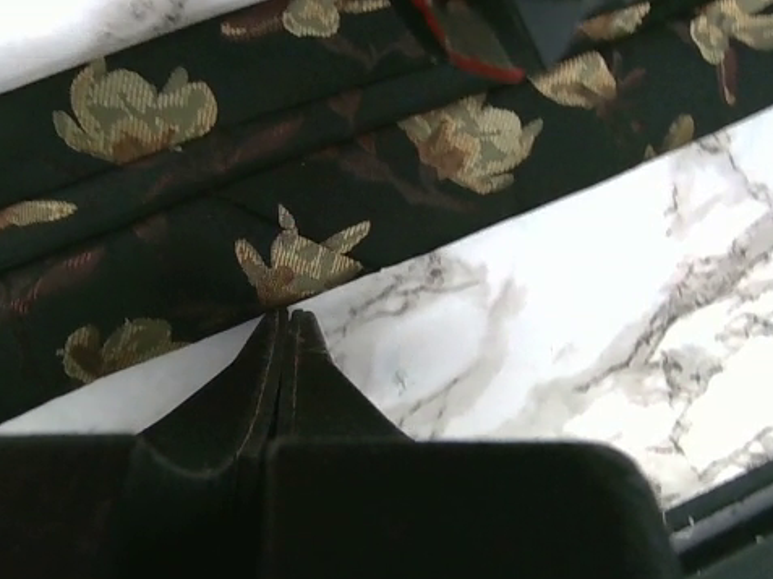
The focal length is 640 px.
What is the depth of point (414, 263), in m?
0.16
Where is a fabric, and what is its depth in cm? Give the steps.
Location: (28, 244)
Endpoints: (258, 5), (359, 275)
Size in the image = √((359 − 258)² + (275 − 5)²) = 288 px
Physical size ≈ 6.3 cm
Depth = focal length × physical size ÷ size in the image = 640 × 6.3 ÷ 288 = 14.0 cm
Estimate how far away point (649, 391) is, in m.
0.20
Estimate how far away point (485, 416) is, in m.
0.18
